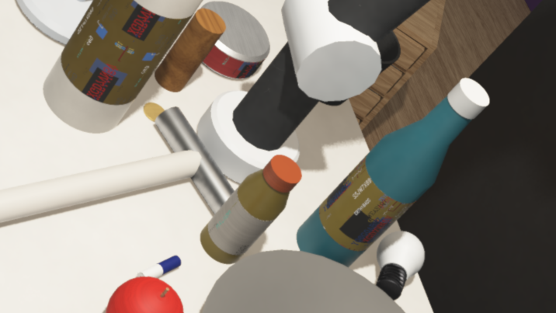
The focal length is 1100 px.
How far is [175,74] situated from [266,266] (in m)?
0.217

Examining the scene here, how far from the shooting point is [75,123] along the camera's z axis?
0.967 meters

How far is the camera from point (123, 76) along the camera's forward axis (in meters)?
0.930

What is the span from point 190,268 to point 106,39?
8.07 inches

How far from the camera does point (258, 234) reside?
943 mm

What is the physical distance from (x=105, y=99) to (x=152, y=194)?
9.4 centimetres

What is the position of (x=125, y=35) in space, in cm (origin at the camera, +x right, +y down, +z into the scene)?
(-12.4, -9.9, 89.9)

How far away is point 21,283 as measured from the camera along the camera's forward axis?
83.7 cm

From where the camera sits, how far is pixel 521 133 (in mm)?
1499

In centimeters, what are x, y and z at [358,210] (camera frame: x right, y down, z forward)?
(7.1, 4.7, 97.5)

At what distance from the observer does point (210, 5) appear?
113.9 centimetres

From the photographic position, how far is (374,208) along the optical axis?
968 mm

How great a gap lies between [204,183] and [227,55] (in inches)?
6.88

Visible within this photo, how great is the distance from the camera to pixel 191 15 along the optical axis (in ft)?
2.971

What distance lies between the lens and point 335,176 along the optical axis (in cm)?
113.0

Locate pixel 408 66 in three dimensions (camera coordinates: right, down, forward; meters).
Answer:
(0.276, -0.190, 2.325)

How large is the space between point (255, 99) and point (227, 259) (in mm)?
152
